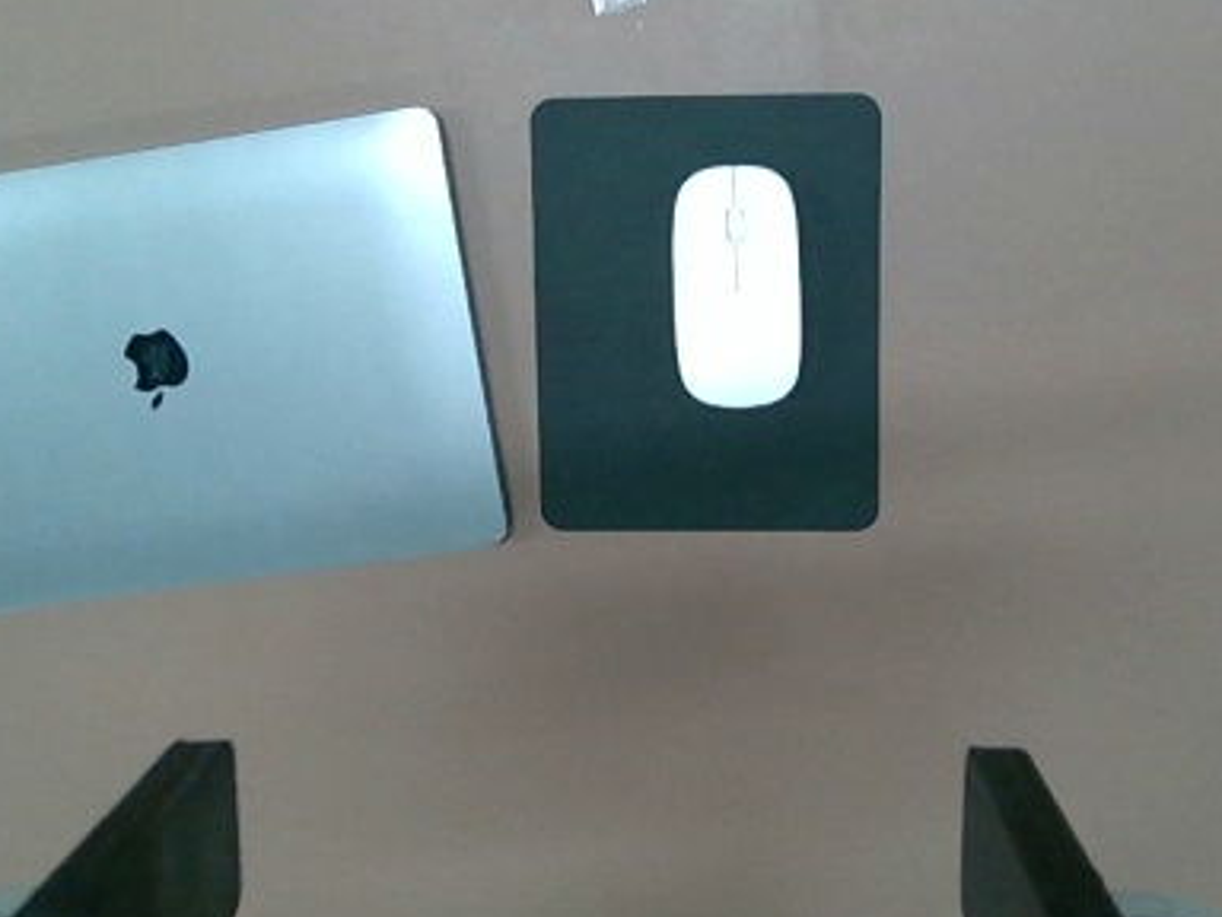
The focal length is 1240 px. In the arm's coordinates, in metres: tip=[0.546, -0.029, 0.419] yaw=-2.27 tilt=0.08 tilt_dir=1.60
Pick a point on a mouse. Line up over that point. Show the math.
Mouse: at (730, 214)
Spot straight below the gripper: (713, 314)
Gap right in the picture ≈ 0.009 m
Gap up in the picture ≈ 0.047 m
Picture right, in the arm's axes = (cos(yaw), sin(yaw)) = (cos(-2.27), sin(-2.27)) = (-0.644, -0.765)
Picture up, in the arm's axes = (-sin(yaw), cos(yaw)) = (0.765, -0.644)
Move = gap right * picture right + gap up * picture up = 0.009 * (-0.644, -0.765) + 0.047 * (0.765, -0.644) = (0.030, -0.037) m
Goal = tip + move = (0.546, -0.029) + (0.030, -0.037) = (0.576, -0.066) m
Length of the move = sqrt(0.030^2 + (-0.037)^2) = 0.048 m
Lined up to begin with (within 0.02 m)? 0.048 >= 0.02, so no
